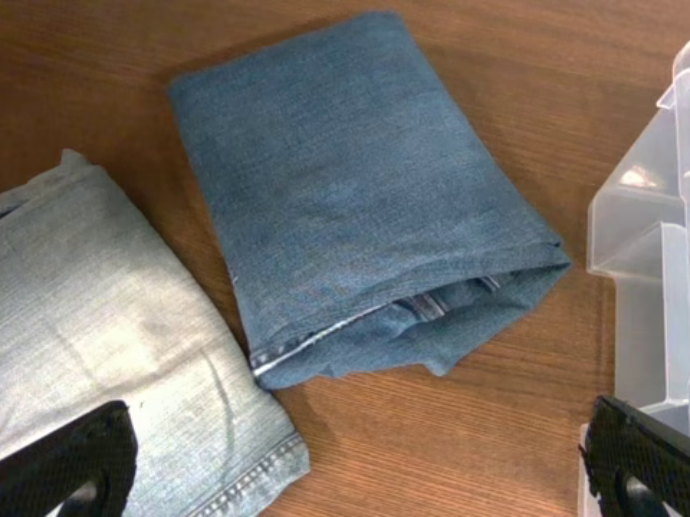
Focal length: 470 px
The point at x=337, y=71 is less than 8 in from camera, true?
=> no
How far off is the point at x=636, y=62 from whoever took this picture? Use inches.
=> roughly 15.4 in
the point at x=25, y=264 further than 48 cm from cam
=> no
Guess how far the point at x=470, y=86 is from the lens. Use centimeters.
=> roughly 38.6 cm
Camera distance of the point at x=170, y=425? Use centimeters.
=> roughly 25.7 cm
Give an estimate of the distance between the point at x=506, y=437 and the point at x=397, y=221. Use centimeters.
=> roughly 15.2 cm
